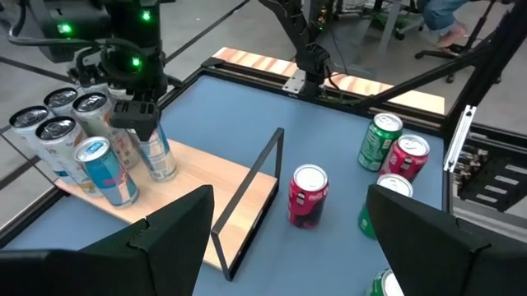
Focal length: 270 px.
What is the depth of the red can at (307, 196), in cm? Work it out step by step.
Actual size ≈ 5.9 cm
Opposite edges: (289, 195), (325, 197)
Size in pixels = √((325 − 289)² + (197 − 195)²) = 36 px
Depth = focal length × actual size ÷ size in pixels = 270 × 5.9 ÷ 36 = 44.2 cm
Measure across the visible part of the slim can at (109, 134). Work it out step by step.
Actual size ≈ 15.7 cm
Opposite edges: (85, 95), (130, 168)
Size in pixels = √((130 − 85)² + (168 − 95)²) = 86 px
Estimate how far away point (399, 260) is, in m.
0.085
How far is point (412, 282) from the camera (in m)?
0.079
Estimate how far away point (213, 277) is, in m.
0.451
